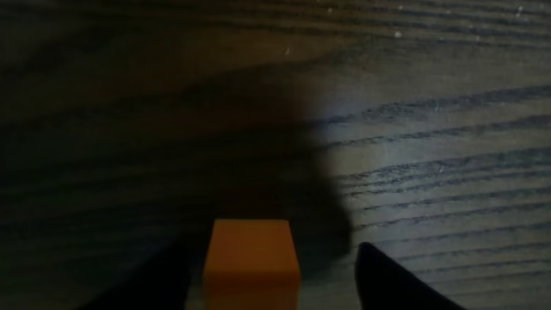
| range to the orange cube at pixel x=251, y=263 (m) | 0.071 |
| pixel x=428, y=80 depth (from camera) (m) | 0.083 |
| pixel x=272, y=157 camera range (m) | 0.087 |
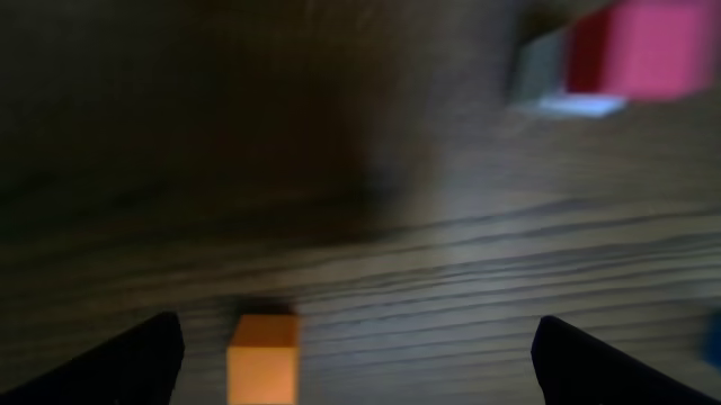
| range to the orange cube at pixel x=265, y=359 (m) | 0.139 |
| pixel x=397, y=318 depth (from camera) (m) | 0.166 |
| the pink cube at pixel x=653, y=46 camera range (m) | 0.107 |
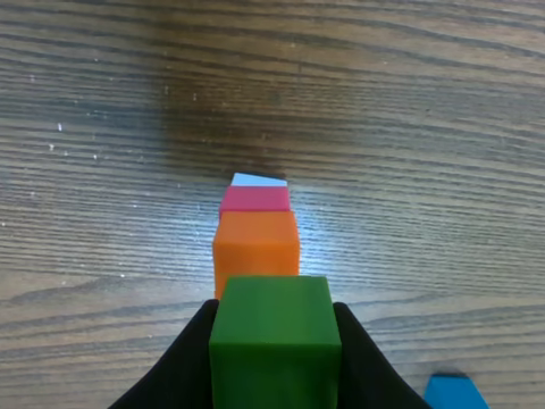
| range to pixel x=207, y=323 (m) | 0.079 |
| the orange cube at pixel x=256, y=247 depth (from camera) (m) | 0.109 |
| the pink cube at pixel x=256, y=199 camera range (m) | 0.140 |
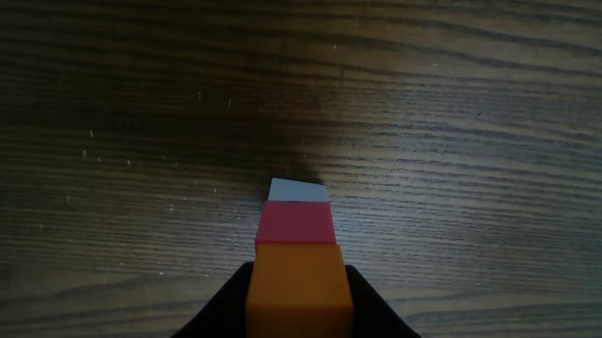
| range to pixel x=473, y=72 (m) | 0.126 |
| the red cube at pixel x=295, y=223 depth (from camera) (m) | 0.107 |
| the white cube at pixel x=298, y=191 camera range (m) | 0.138 |
